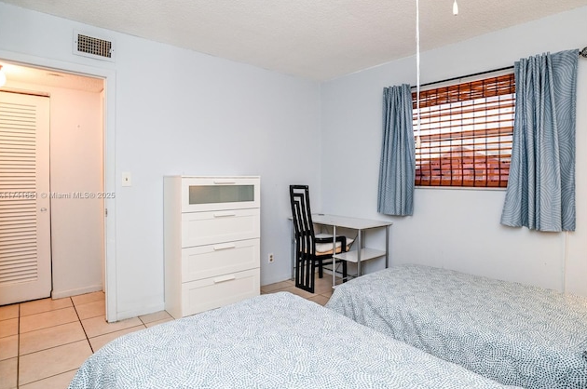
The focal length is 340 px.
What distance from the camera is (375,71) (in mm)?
3591

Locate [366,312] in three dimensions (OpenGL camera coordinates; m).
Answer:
(0.44, -0.71, -2.02)

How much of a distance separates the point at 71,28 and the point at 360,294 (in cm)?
282

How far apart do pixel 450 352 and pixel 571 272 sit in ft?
4.87

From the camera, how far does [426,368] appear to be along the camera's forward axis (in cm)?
108

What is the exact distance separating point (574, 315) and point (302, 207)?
86.4 inches

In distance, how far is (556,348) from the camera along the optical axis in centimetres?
138

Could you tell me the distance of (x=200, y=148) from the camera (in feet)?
10.5

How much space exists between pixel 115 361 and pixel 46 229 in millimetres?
2831

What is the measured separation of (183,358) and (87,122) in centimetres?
324

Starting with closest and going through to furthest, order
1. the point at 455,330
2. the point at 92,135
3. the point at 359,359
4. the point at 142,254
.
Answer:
the point at 359,359 → the point at 455,330 → the point at 142,254 → the point at 92,135

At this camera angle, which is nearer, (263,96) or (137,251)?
(137,251)

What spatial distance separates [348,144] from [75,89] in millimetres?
2933

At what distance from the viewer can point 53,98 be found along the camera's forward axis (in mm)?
3327

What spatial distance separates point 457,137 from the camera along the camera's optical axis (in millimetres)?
2996

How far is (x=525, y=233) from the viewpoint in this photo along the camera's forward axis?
2.60 metres

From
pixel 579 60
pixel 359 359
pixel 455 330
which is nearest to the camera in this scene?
pixel 359 359

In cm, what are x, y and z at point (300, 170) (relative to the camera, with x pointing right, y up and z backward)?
(9, 29, -405)

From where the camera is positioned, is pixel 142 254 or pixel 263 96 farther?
pixel 263 96

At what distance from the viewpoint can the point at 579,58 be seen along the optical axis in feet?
7.70

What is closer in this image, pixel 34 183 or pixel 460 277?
pixel 460 277

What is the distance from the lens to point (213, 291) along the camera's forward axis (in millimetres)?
2909

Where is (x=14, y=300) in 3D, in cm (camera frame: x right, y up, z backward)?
(-262, -99, -316)
